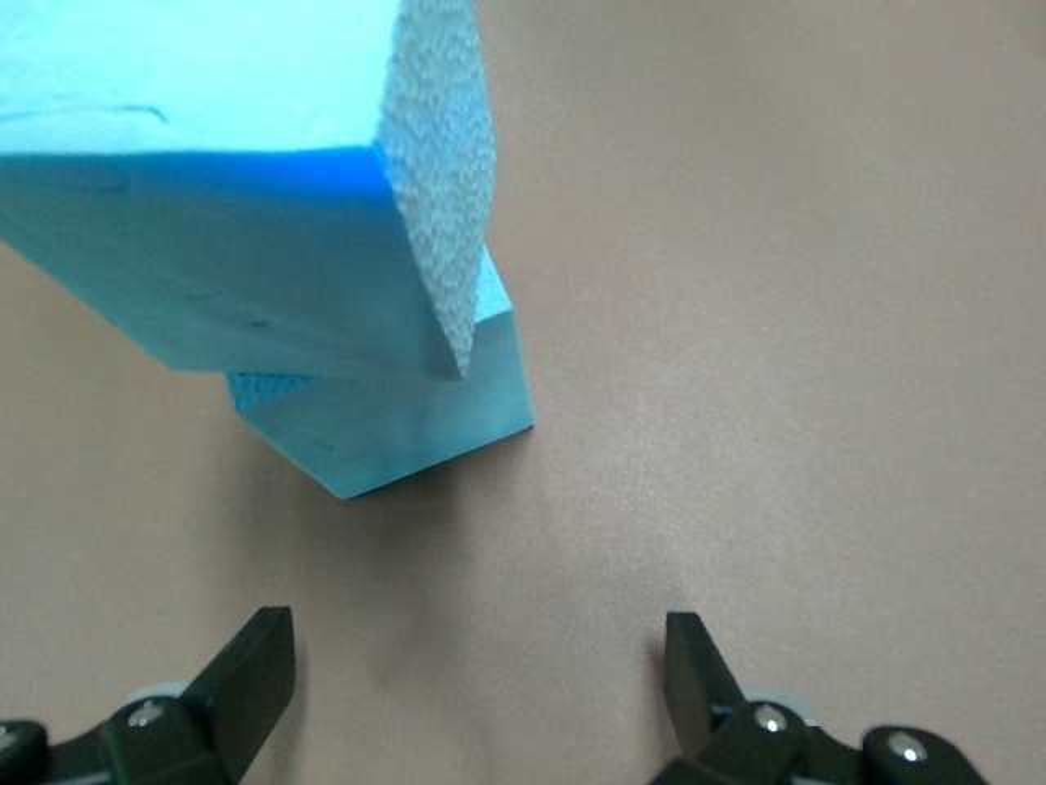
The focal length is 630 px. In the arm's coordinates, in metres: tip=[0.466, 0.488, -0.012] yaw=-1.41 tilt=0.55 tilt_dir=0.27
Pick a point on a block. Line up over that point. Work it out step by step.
Block: at (255, 179)
Going straight down, the gripper lands at: (485, 625)
Error right in the picture ≈ -0.010 m
Error up in the picture ≈ 0.037 m
Picture right, in the arm's axes = (cos(yaw), sin(yaw)) = (cos(-1.41), sin(-1.41)) = (0.160, -0.987)
Picture up, in the arm's axes = (-sin(yaw), cos(yaw)) = (0.987, 0.160)
Move = error right · picture right + error up · picture up = -0.010 · (0.160, -0.987) + 0.037 · (0.987, 0.160) = (0.035, 0.016) m
Target = tip + move = (0.466, 0.488) + (0.035, 0.016) = (0.501, 0.504) m
Length of the move = √(0.035² + 0.016²) = 0.038 m
Already lined up (within 0.02 m)? 0.038 ≥ 0.02, so no
